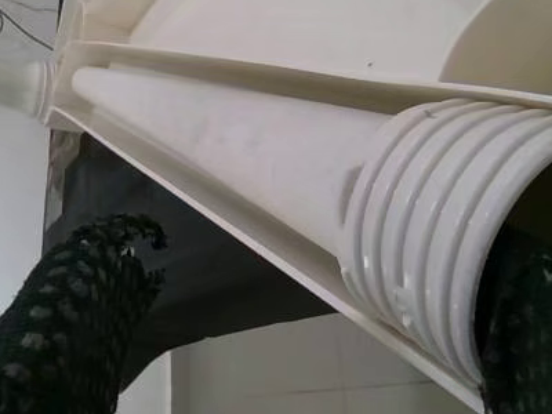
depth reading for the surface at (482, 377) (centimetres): 8
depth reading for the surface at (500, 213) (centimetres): 7
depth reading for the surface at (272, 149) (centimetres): 13
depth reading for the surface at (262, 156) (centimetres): 13
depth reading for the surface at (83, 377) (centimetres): 7
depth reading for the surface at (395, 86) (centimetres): 11
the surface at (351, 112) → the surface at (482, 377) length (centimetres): 6
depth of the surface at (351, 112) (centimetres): 11
